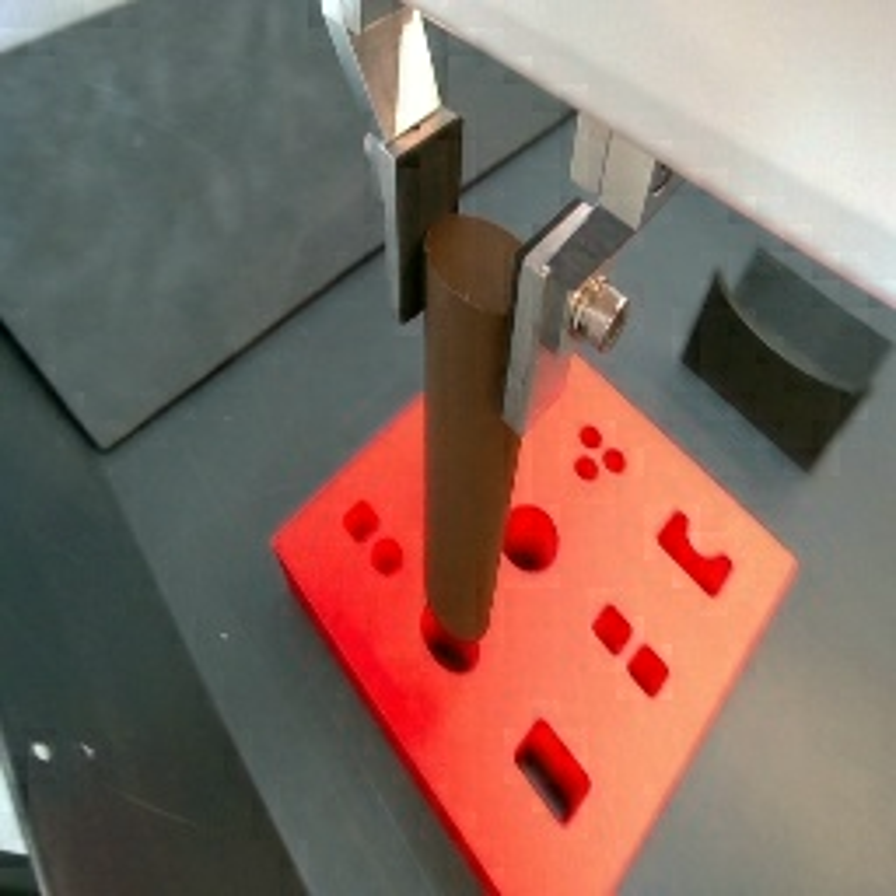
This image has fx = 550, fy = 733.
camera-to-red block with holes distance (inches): 13
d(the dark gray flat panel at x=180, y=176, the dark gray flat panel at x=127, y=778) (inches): 13
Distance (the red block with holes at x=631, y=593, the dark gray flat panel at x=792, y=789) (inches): 5
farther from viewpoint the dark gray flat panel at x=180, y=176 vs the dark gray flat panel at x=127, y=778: dark gray flat panel at x=180, y=176
